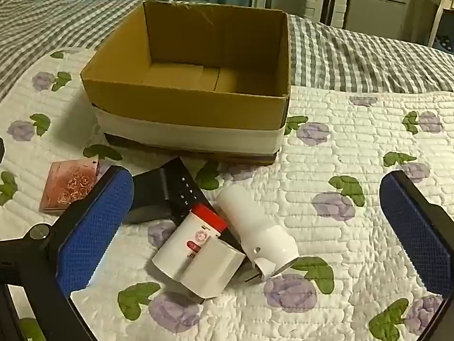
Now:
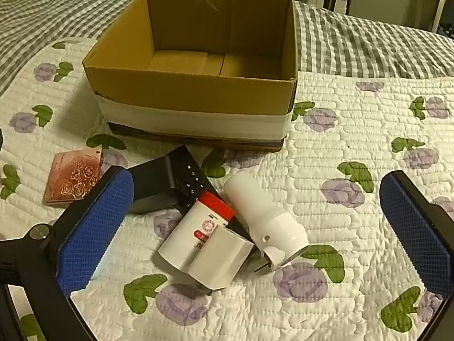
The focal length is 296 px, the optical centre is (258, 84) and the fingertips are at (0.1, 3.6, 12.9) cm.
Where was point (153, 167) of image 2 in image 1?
[147, 178]
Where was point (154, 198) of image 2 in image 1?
[148, 208]
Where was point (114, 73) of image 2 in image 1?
[111, 86]
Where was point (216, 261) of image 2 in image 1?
[208, 271]
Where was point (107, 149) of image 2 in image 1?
[103, 159]
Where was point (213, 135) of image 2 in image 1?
[207, 148]
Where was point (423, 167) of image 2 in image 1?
[414, 181]
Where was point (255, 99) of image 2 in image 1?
[248, 114]
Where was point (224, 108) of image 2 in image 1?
[218, 122]
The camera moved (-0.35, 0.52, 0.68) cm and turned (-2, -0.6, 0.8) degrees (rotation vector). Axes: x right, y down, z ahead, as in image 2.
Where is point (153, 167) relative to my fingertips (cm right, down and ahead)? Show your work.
In image 1: (147, 178)
Lens distortion: too large to triangulate
Depth ≈ 26.9 cm
Right of the camera ≈ -10.4 cm
Down from the camera ≈ 8.1 cm
From the fingertips = (right, down, depth) − fingertips = (-10.4, 8.1, 26.9) − (0.1, 3.6, 12.9) = (-10.5, 4.5, 14.0) cm
Is that point where the fingertips would close? no
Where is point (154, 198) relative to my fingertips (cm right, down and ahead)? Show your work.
In image 1: (148, 208)
Lens distortion: too large to triangulate
Depth ≈ 25.5 cm
Right of the camera ≈ -10.0 cm
Down from the camera ≈ 10.9 cm
From the fingertips = (right, down, depth) − fingertips = (-10.0, 10.9, 25.5) − (0.1, 3.6, 12.9) = (-10.1, 7.3, 12.6) cm
Is that point where the fingertips would close? no
